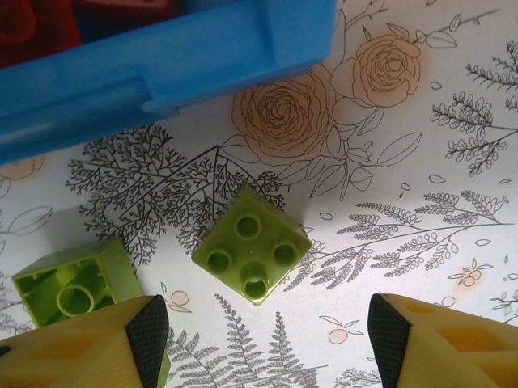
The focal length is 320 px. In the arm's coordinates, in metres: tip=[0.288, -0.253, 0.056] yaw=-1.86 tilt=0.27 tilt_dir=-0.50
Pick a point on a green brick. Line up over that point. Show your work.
Green brick: at (252, 254)
Spot straight below the gripper: (264, 281)
Offset right in the picture ≈ -0.004 m
Offset up in the picture ≈ 0.010 m
Picture right, in the arm's axes = (cos(yaw), sin(yaw)) = (cos(-1.86), sin(-1.86)) = (-0.285, -0.958)
Picture up, in the arm's axes = (-sin(yaw), cos(yaw)) = (0.958, -0.285)
Move = offset right × picture right + offset up × picture up = -0.004 × (-0.285, -0.958) + 0.010 × (0.958, -0.285) = (0.011, 0.001) m
New position = tip + move = (0.288, -0.253) + (0.011, 0.001) = (0.299, -0.252) m
Length of the move = √(0.011² + 0.001²) = 0.011 m
Lined up already (within 0.02 m)? 0.011 < 0.02, so yes
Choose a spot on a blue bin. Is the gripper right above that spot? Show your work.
Blue bin: at (162, 73)
Spot straight below the gripper: (264, 281)
Offset right in the picture ≈ -0.022 m
Offset up in the picture ≈ 0.064 m
Picture right, in the arm's axes = (cos(yaw), sin(yaw)) = (cos(-1.86), sin(-1.86)) = (-0.285, -0.958)
Picture up, in the arm's axes = (-sin(yaw), cos(yaw)) = (0.958, -0.285)
Move = offset right × picture right + offset up × picture up = -0.022 × (-0.285, -0.958) + 0.064 × (0.958, -0.285) = (0.068, 0.003) m
New position = tip + move = (0.288, -0.253) + (0.068, 0.003) = (0.356, -0.250) m
Length of the move = √(0.068² + 0.003²) = 0.068 m
Lined up (within 0.02 m)? 0.068 ≥ 0.02, so no
